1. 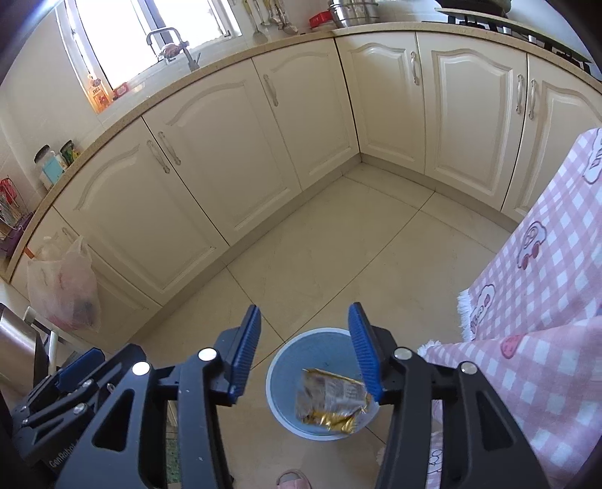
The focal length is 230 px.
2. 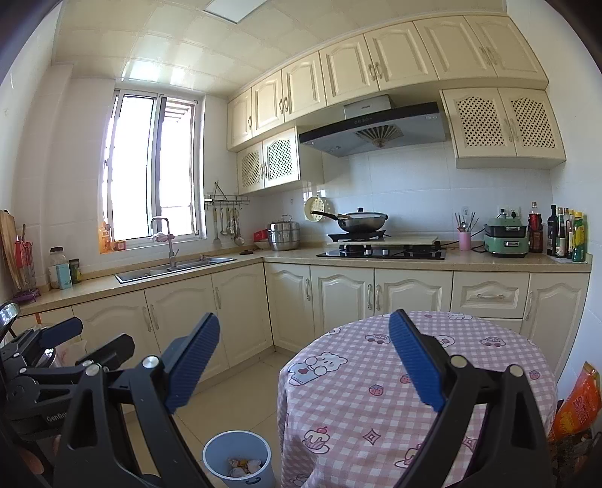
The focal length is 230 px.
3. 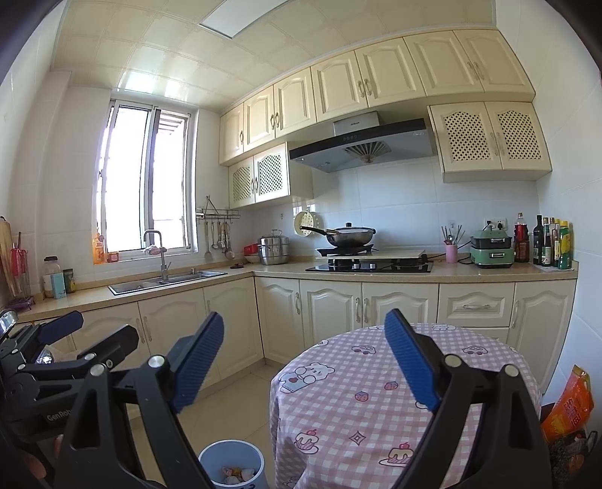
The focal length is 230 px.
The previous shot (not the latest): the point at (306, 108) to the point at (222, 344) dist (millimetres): 1705
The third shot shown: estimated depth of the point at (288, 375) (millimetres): 466
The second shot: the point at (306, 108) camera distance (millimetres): 1409
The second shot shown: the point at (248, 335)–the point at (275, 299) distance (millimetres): 328
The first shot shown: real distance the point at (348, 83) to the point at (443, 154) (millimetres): 555
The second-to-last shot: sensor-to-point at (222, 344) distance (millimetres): 1356
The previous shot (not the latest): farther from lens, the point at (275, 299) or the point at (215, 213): point at (215, 213)
